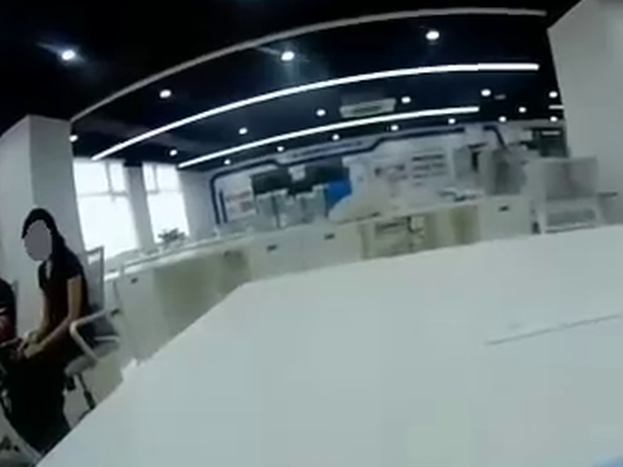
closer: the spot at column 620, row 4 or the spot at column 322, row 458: The spot at column 322, row 458
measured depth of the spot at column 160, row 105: 16 ft
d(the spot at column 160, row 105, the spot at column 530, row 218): 15 ft
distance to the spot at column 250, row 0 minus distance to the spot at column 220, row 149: -9 ft
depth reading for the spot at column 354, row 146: 17 ft
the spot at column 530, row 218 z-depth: 8 ft
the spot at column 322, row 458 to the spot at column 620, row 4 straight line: 13 ft
